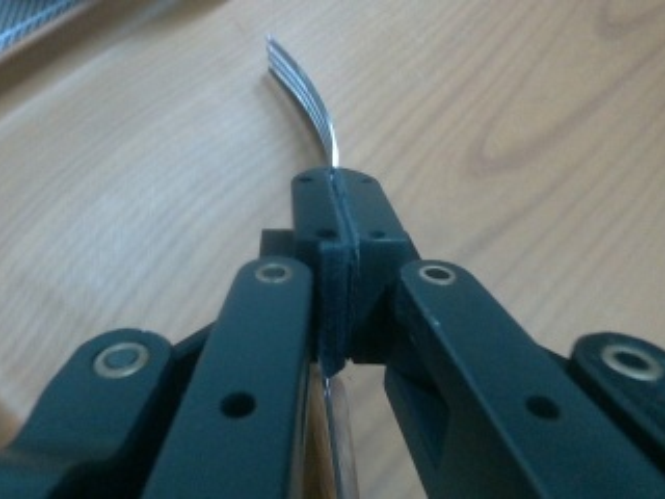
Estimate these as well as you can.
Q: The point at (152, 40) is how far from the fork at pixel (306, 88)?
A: 5.2 cm
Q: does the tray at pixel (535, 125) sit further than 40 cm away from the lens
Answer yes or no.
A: No
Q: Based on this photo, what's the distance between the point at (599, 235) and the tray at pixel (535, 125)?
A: 4.9 cm
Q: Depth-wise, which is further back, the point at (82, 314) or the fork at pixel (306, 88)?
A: The fork at pixel (306, 88)
